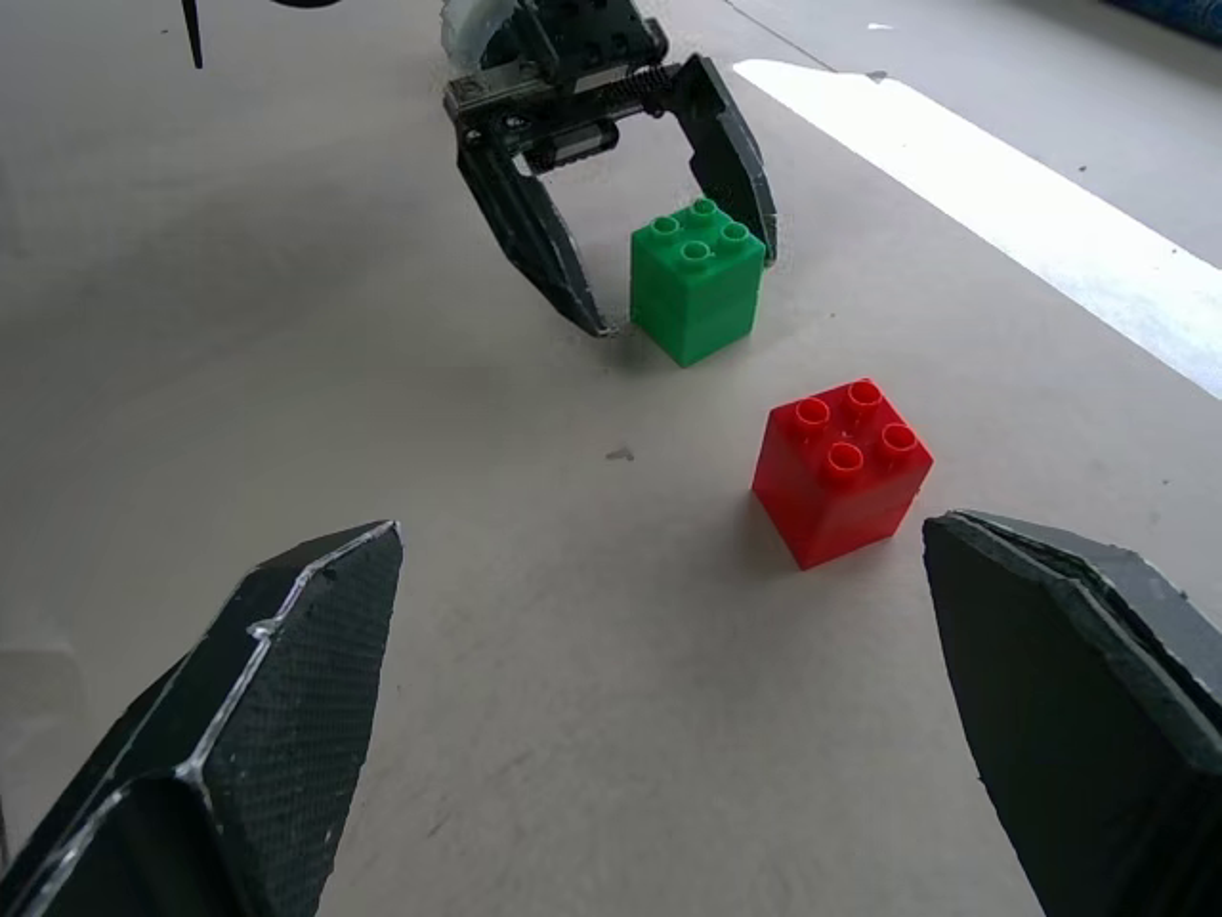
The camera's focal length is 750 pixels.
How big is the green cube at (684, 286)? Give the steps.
Real size ≈ 4.8 cm
Edges: (632, 314), (762, 245)
Apparent size = √((762 − 632)² + (314 − 245)²) = 147 px
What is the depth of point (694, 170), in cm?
27.0
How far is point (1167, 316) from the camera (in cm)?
25.1
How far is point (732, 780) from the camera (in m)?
0.171
